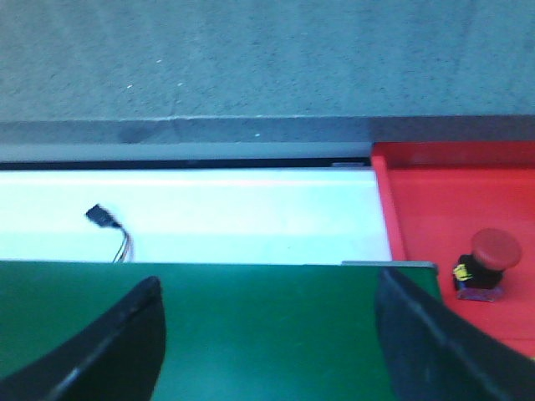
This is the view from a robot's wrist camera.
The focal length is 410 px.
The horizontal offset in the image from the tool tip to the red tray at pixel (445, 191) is eight inches to the right.
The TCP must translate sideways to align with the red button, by seven inches to the right.
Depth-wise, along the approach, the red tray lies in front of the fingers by thirteen inches.
